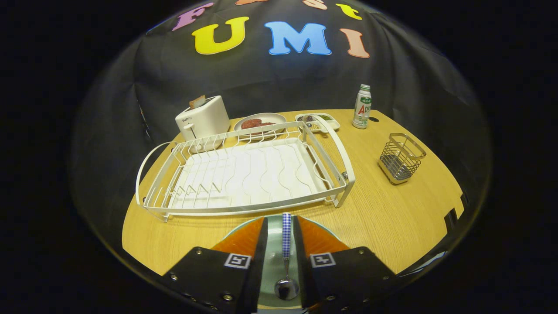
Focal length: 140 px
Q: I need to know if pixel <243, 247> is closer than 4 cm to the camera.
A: No.
